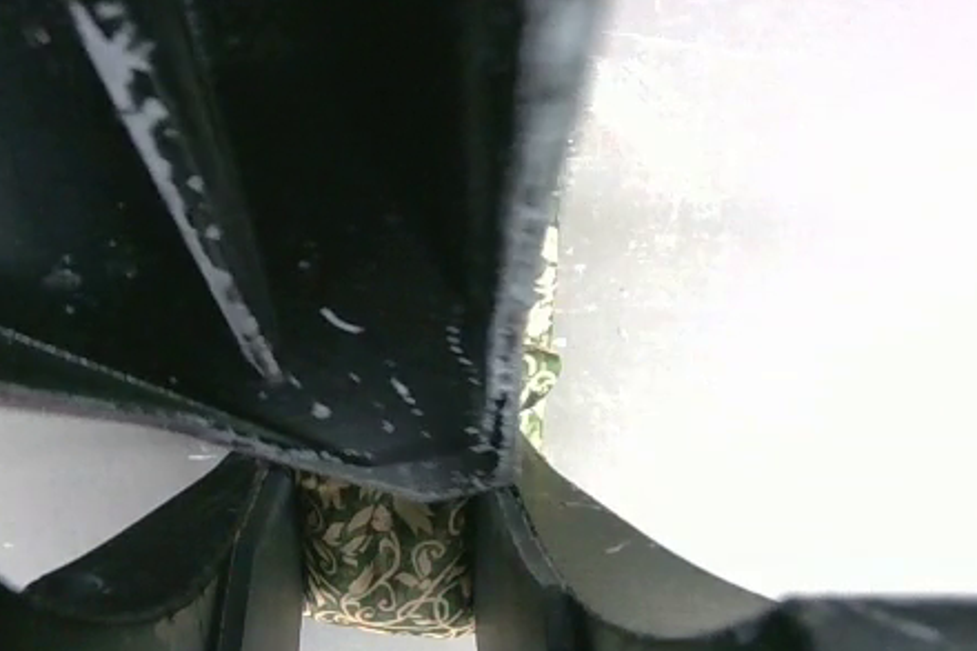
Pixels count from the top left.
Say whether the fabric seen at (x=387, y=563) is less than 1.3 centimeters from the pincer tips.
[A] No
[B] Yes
[A] No
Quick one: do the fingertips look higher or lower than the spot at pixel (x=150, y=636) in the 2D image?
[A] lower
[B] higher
[B] higher
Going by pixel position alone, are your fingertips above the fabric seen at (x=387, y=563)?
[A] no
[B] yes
[B] yes
